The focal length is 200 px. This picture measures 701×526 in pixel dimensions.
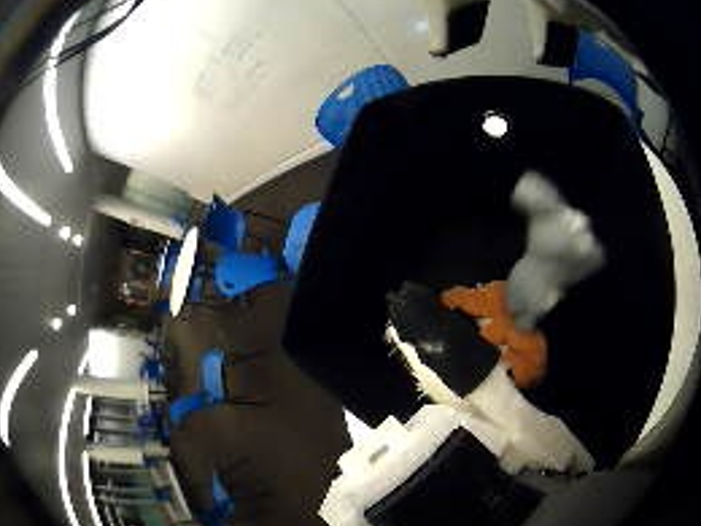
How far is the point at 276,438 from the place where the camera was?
135.4 cm

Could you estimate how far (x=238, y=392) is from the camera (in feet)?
5.91

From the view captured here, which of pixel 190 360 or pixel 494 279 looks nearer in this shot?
pixel 494 279

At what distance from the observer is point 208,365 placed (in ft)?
4.76

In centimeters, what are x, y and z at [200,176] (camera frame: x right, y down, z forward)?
(-242.5, -146.3, 268.0)

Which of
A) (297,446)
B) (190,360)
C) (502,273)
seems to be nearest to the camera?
(502,273)

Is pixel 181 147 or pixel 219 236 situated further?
pixel 181 147

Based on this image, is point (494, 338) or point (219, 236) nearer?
point (494, 338)

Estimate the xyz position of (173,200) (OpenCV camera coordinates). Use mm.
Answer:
(-3887, -1454, 3446)

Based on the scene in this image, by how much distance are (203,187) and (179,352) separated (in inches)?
138.38

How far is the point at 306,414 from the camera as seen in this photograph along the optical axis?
4.277ft

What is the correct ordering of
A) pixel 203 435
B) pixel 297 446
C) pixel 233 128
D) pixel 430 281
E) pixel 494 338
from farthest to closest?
1. pixel 203 435
2. pixel 233 128
3. pixel 297 446
4. pixel 430 281
5. pixel 494 338

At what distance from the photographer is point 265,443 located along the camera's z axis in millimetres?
1390

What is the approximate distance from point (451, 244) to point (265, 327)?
193.2 centimetres

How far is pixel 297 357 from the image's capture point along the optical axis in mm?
158

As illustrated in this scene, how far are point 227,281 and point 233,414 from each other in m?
2.10

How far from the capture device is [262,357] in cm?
174.7

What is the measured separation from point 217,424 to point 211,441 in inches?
18.52

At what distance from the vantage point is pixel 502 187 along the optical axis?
249 millimetres

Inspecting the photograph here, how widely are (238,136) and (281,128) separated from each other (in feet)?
1.87

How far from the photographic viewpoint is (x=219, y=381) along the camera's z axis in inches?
50.45

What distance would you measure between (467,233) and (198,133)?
2.92 metres

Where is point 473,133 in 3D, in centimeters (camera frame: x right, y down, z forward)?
(14.4, -15.3, 19.2)
